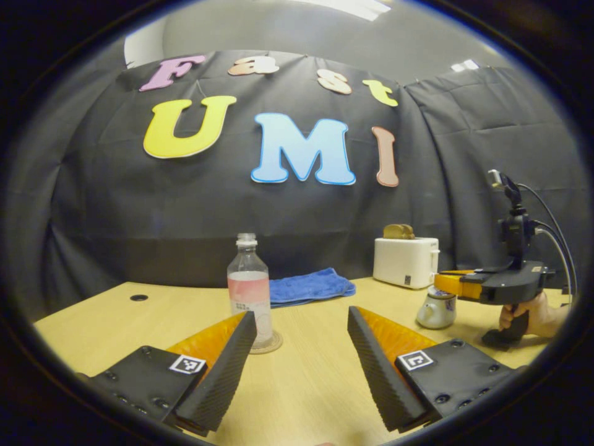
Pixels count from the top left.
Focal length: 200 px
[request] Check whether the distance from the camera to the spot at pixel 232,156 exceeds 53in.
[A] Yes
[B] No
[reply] B
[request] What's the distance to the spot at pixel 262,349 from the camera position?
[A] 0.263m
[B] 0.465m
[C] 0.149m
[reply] A
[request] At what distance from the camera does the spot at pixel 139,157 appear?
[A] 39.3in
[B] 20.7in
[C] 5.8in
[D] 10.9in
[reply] B
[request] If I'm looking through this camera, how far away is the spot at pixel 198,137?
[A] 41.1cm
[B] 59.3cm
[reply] B
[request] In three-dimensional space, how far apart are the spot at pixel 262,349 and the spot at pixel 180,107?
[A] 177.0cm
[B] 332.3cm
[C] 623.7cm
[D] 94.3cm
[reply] D
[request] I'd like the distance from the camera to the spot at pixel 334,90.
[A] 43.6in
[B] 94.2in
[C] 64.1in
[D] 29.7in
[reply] D
